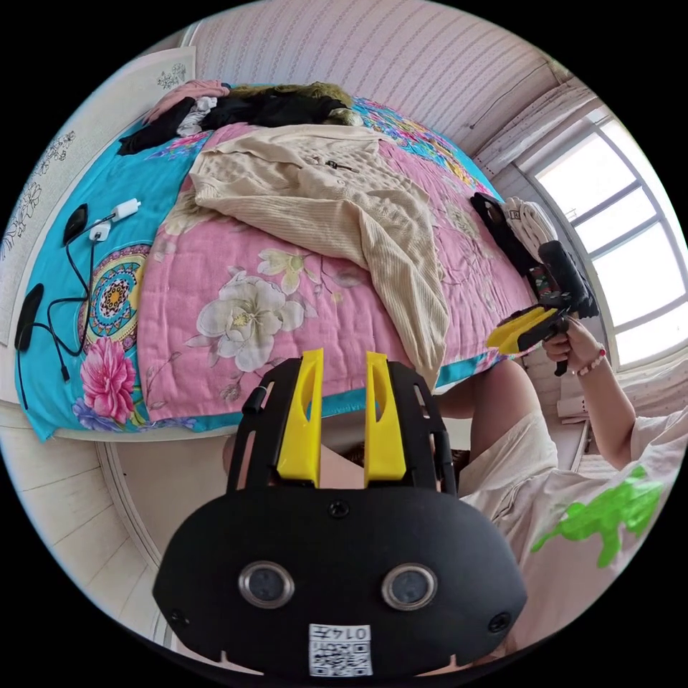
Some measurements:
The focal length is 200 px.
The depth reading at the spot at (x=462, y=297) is 39.6cm.
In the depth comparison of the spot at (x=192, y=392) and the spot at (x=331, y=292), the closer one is the spot at (x=192, y=392).
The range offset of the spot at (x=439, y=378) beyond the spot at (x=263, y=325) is 16.3cm.
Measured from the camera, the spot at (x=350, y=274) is 30.0cm away.
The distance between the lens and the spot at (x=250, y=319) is 22.8cm.
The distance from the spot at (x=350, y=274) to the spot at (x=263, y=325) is 15.3cm.
